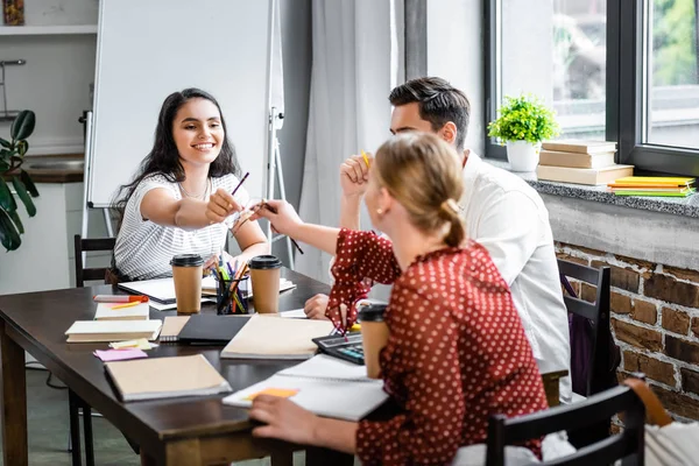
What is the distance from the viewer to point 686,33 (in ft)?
9.53

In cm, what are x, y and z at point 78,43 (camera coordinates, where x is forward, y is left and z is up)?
(495, 135, 95)

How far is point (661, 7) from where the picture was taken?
9.74ft

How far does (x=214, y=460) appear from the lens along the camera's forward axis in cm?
153

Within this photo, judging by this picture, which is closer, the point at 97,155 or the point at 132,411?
the point at 132,411

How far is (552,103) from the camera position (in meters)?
3.59

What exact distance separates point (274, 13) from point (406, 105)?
5.67ft

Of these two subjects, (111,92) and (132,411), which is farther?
(111,92)

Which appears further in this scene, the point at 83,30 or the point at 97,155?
the point at 83,30

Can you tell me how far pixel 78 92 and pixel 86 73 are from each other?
106mm

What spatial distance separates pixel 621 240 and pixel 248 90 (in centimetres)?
171

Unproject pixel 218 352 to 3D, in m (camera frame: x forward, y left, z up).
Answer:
(1.94, 0.26, -0.23)

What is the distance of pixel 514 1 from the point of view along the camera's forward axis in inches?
147

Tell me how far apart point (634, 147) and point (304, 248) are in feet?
5.86

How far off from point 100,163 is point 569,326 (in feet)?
6.96

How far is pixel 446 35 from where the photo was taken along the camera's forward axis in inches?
148

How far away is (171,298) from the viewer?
2.41 m

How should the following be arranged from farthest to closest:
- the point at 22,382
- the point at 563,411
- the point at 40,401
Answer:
1. the point at 40,401
2. the point at 22,382
3. the point at 563,411

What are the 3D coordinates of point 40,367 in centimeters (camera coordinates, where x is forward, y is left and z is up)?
(425, 132, -58)

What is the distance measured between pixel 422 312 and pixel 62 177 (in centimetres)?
300

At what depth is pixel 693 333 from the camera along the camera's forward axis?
8.64ft

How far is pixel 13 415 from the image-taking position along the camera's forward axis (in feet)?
8.11

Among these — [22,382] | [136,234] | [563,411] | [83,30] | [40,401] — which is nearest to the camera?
[563,411]
